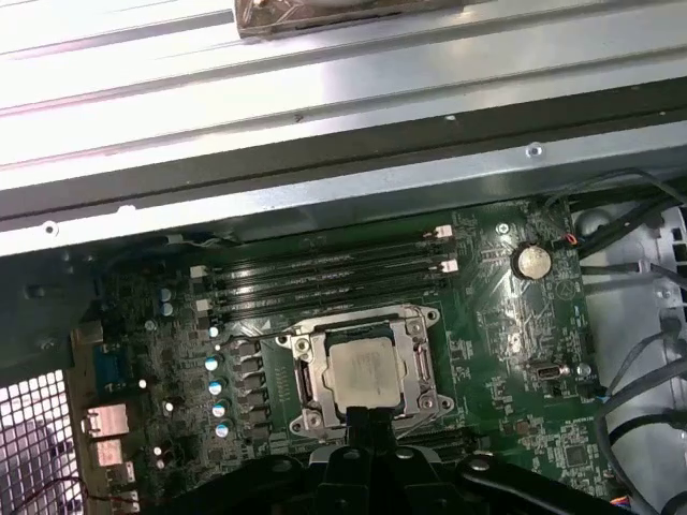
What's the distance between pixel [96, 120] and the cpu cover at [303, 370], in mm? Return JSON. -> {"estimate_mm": 226}
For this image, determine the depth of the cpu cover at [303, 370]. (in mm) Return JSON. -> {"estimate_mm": 263}
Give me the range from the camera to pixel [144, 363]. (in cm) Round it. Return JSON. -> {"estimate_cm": 27}
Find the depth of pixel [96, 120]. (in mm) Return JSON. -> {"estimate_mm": 297}
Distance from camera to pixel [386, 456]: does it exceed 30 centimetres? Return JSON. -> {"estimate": false}
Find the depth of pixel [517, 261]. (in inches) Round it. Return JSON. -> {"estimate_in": 10}
